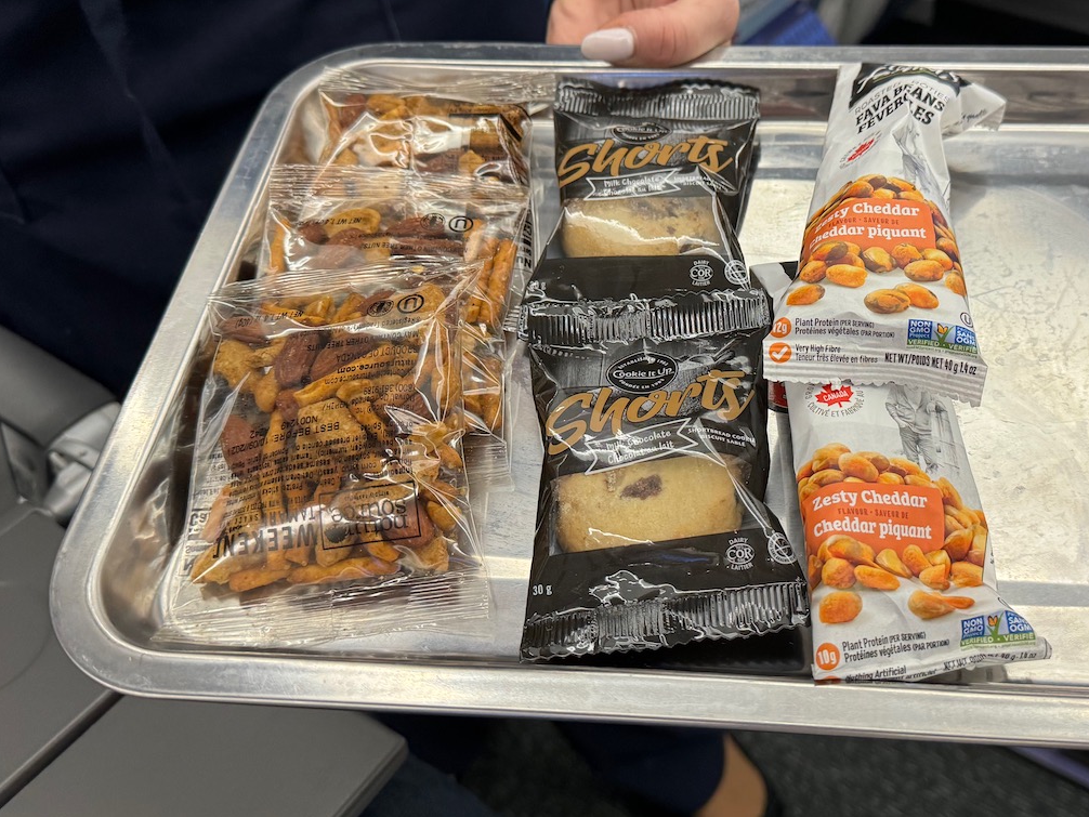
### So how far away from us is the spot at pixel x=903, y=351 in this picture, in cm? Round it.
roughly 38 cm

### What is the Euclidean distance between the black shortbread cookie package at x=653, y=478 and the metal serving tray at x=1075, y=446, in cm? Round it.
roughly 15 cm

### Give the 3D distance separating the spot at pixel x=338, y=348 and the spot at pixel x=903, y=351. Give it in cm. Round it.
roughly 20 cm

